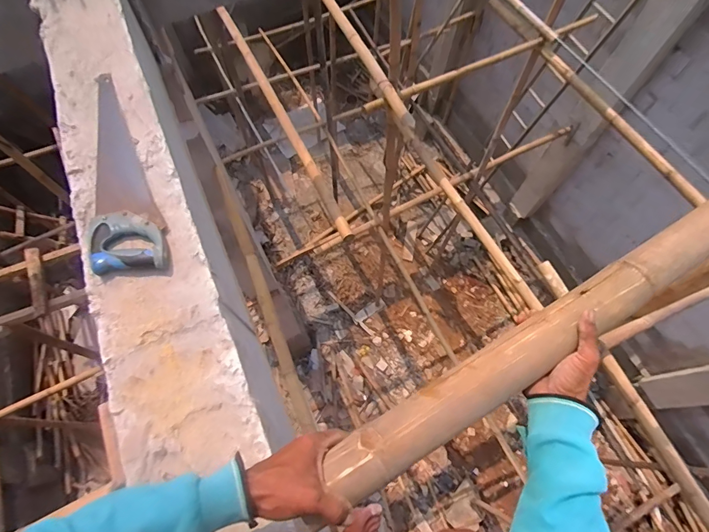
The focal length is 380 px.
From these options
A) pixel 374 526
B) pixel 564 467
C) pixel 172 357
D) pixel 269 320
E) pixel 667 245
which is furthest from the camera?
pixel 269 320

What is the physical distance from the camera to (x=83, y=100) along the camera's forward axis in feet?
2.788

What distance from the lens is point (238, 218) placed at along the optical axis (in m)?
1.824

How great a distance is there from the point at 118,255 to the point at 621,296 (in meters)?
0.788

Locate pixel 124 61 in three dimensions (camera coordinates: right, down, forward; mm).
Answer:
(-550, -488, 916)

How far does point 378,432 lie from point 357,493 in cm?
6.6

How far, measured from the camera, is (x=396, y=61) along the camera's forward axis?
2.066 m

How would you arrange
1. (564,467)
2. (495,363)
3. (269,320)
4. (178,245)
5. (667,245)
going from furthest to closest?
(269,320) > (178,245) > (667,245) > (495,363) > (564,467)

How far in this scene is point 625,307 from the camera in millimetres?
502

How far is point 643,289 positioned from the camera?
50.9 centimetres

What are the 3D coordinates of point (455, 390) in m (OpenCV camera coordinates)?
(0.121, 0.149, 0.461)

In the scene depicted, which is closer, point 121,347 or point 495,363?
point 495,363

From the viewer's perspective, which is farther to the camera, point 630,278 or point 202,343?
point 202,343

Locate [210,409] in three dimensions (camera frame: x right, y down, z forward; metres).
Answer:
(-0.228, 0.227, 0.606)

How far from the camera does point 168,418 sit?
0.596m

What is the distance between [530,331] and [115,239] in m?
0.714

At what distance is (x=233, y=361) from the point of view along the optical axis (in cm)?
64.1

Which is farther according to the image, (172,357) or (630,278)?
(172,357)

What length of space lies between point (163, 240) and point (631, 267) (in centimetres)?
75.0

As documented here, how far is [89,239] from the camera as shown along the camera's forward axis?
0.722 m

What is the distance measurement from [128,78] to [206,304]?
60.2 centimetres

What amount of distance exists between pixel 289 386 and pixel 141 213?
3.153ft

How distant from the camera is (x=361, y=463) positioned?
0.426 m
